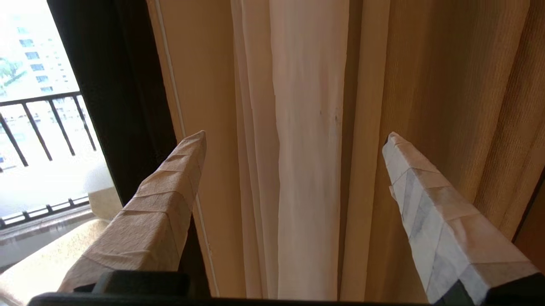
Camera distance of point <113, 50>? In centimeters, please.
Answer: That's 39 centimeters.
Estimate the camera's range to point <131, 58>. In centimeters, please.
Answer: Depth: 40 centimeters.
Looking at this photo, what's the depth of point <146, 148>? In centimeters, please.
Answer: Roughly 45 centimeters from the viewpoint.
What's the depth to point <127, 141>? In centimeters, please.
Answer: Depth: 44 centimeters.
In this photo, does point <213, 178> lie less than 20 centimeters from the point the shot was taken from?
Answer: Nope.
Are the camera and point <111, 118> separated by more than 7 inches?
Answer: Yep.
